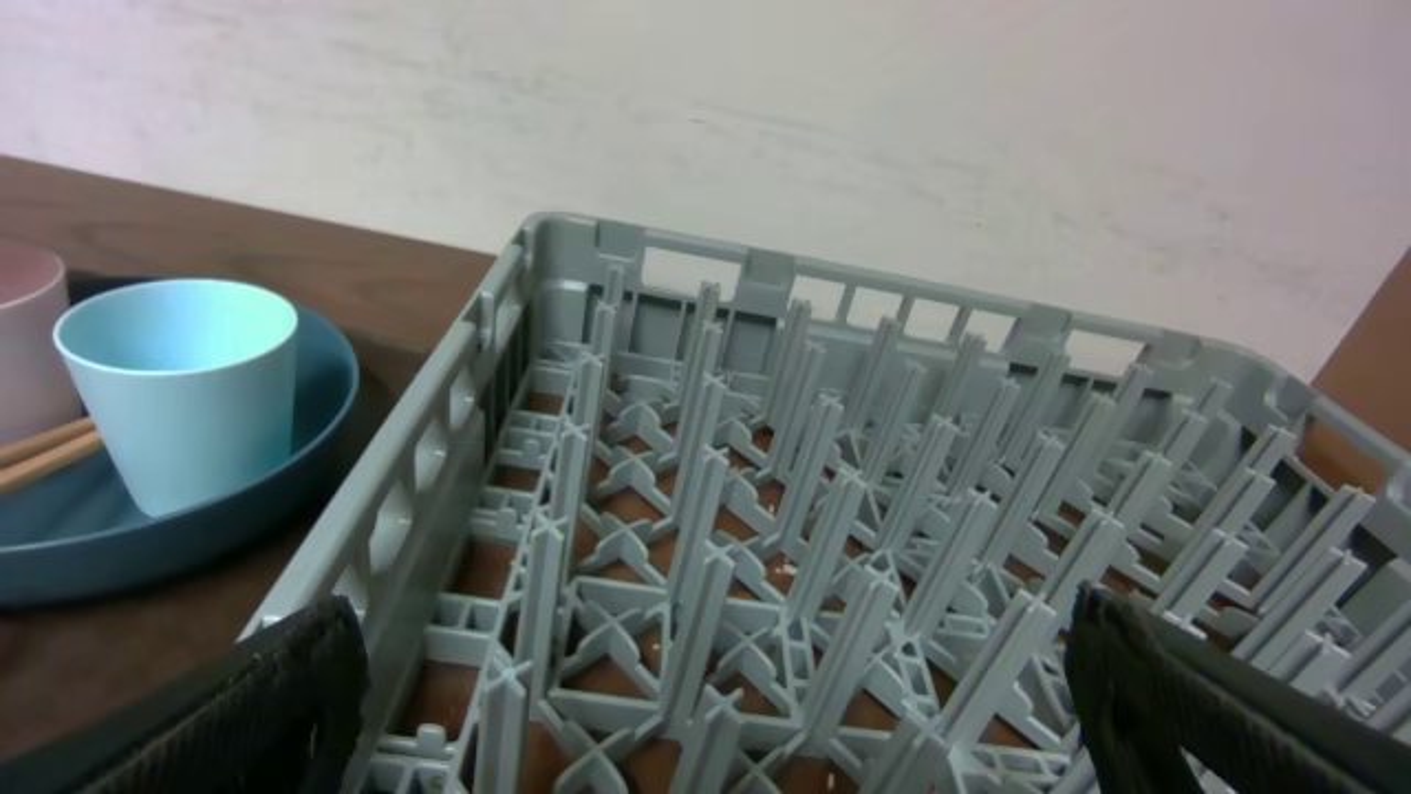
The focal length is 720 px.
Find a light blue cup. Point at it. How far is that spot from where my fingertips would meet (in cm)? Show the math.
Where the fingertips would meet: pixel (697, 657), depth ≈ 9.5 cm
Light blue cup: pixel (173, 345), depth ≈ 29.2 cm
Forward = object depth - fingertip depth = 29.2 - 9.5 = 19.7 cm
Right of the fingertips ≈ -21.6 cm
Down from the fingertips ≈ -5.5 cm
Straight-line distance = sqrt(forward^2 + right^2 + down^2) = sqrt(19.7^2 + (-21.6)^2 + (-5.5)^2) = 29.7 cm
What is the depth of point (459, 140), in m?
0.56
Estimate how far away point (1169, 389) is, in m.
0.48
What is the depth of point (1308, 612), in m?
0.35
